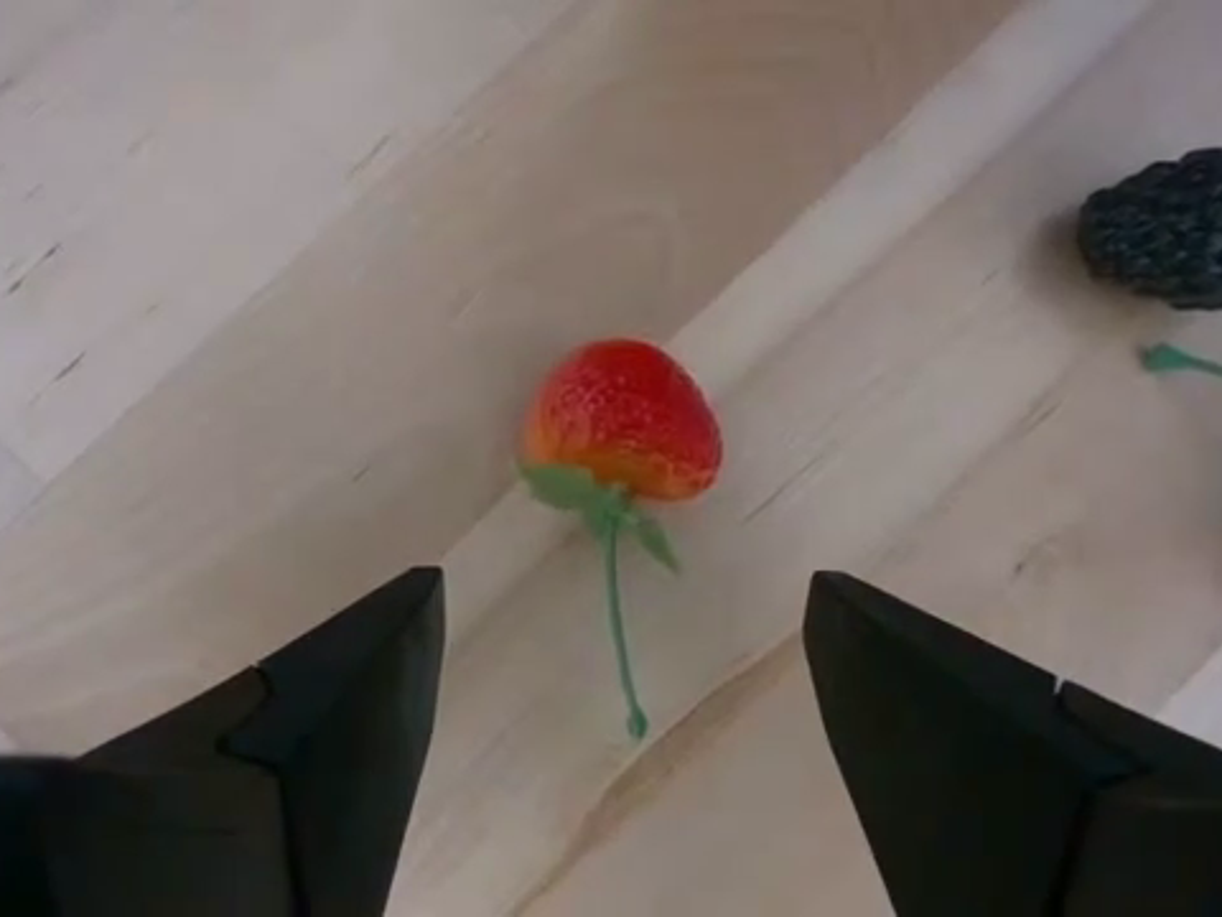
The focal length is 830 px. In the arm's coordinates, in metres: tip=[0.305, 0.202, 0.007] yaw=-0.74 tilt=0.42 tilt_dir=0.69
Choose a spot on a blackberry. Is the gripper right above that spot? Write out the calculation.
Blackberry: pixel (1213, 227)
Spot straight below the gripper: (605, 601)
Offset right in the picture: about 0.082 m
Offset up in the picture: about 0.052 m
Picture right, in the arm's axes = (cos(yaw), sin(yaw)) = (cos(-0.74), sin(-0.74)) = (0.738, -0.674)
Picture up, in the arm's axes = (-sin(yaw), cos(yaw)) = (0.674, 0.738)
Move = offset right * picture right + offset up * picture up = 0.082 * (0.738, -0.674) + 0.052 * (0.674, 0.738) = (0.096, -0.017) m
New position = tip + move = (0.305, 0.202) + (0.096, -0.017) = (0.401, 0.185) m
Length of the move = sqrt(0.096^2 + (-0.017)^2) = 0.097 m
Lined up (within 0.02 m)? 0.097 >= 0.02, so no
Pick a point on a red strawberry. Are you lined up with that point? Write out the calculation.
Red strawberry: pixel (627, 419)
Spot straight below the gripper: (605, 601)
Offset right in the picture: about 0.000 m
Offset up in the picture: about 0.025 m
Picture right, in the arm's axes = (cos(yaw), sin(yaw)) = (cos(-0.74), sin(-0.74)) = (0.738, -0.674)
Picture up, in the arm's axes = (-sin(yaw), cos(yaw)) = (0.674, 0.738)
Move = offset right * picture right + offset up * picture up = 0.000 * (0.738, -0.674) + 0.025 * (0.674, 0.738) = (0.017, 0.018) m
New position = tip + move = (0.305, 0.202) + (0.017, 0.018) = (0.322, 0.220) m
Length of the move = sqrt(0.017^2 + 0.018^2) = 0.025 m
Lined up (within 0.02 m)? 0.025 >= 0.02, so no
